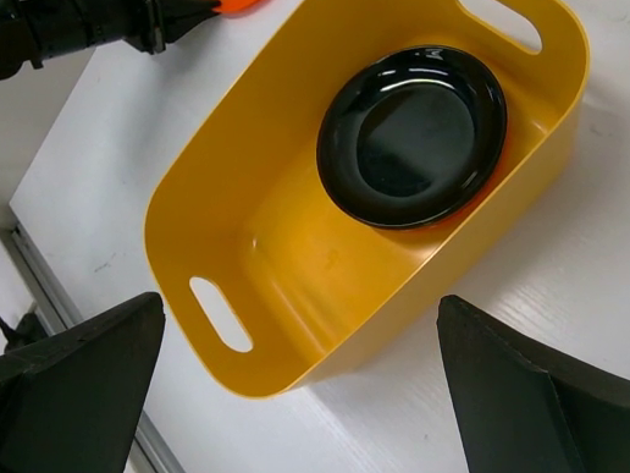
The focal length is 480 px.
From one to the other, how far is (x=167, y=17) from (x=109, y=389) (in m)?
0.516

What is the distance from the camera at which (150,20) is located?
514mm

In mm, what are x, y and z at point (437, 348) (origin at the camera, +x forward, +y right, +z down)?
(365, 94, 86)

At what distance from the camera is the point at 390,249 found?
398 mm

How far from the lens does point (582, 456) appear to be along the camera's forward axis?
6.7 centimetres

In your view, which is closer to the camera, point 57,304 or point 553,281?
point 553,281

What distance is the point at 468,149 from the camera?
0.357 metres

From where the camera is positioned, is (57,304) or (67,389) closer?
(67,389)

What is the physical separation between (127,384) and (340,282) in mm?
302

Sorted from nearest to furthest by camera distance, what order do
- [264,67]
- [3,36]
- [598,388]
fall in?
[598,388] → [264,67] → [3,36]

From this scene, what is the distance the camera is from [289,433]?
1.354 feet

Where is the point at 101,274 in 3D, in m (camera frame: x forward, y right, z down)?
(0.588, -0.262, 0.047)

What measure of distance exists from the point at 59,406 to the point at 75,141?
67.8 cm

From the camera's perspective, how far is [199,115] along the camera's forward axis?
55.7 cm

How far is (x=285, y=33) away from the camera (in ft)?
1.183

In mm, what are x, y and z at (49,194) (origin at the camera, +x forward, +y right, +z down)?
(685, -381, -60)

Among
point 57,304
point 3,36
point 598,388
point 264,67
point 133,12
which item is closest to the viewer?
point 598,388

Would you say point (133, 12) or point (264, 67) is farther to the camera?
point (133, 12)

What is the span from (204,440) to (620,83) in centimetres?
46.2

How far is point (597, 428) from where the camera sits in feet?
0.208

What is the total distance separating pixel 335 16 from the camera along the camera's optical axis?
366 millimetres

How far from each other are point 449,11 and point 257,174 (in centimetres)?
20.6

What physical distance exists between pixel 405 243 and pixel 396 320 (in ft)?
0.273
